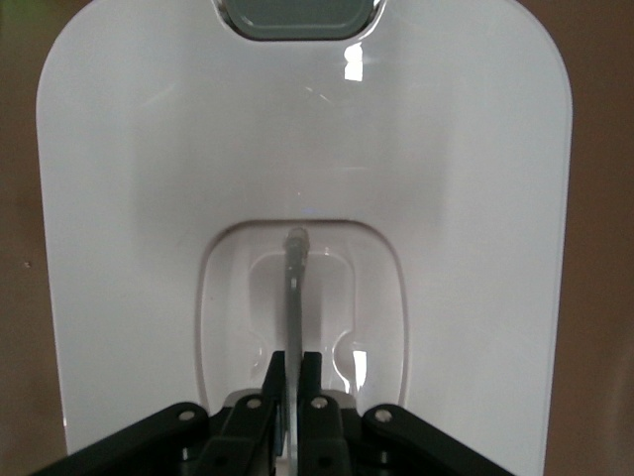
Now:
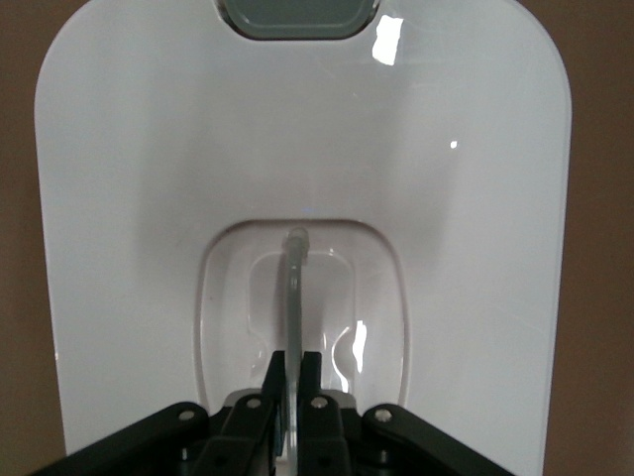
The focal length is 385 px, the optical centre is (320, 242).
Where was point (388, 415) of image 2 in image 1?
on the gripper
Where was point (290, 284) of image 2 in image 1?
moved
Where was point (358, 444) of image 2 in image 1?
on the gripper
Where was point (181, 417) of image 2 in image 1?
on the gripper
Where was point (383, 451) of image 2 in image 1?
on the gripper
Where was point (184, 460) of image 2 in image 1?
on the gripper
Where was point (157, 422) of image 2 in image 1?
on the gripper
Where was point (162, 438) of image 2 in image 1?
on the gripper
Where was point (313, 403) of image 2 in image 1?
on the gripper
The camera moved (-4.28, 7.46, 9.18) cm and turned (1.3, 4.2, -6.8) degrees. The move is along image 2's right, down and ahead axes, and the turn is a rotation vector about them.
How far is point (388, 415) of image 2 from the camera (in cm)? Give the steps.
Same point in image 1: it moves with the camera, so can't triangulate
Depth by eye ≈ 10.9 cm
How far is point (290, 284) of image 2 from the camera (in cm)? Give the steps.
Same point in image 1: it moved, so can't triangulate
Depth by eye ≈ 16.3 cm
